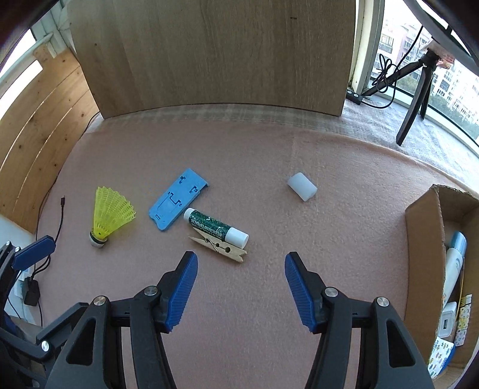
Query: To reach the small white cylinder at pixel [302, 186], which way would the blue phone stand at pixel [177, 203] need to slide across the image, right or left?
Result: right
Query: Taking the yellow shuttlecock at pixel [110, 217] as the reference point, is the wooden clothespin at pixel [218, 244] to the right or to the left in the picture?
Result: right
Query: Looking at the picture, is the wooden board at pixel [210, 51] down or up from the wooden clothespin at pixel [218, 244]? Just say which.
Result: up
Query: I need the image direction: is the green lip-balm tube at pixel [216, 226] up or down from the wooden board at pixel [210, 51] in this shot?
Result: down
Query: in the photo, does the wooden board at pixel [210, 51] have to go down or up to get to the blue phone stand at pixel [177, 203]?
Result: down
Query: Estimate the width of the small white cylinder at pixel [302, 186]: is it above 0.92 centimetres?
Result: yes
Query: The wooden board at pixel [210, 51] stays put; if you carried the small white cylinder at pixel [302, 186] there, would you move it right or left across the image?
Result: left
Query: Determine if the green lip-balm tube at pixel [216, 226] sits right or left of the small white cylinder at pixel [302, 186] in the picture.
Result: left
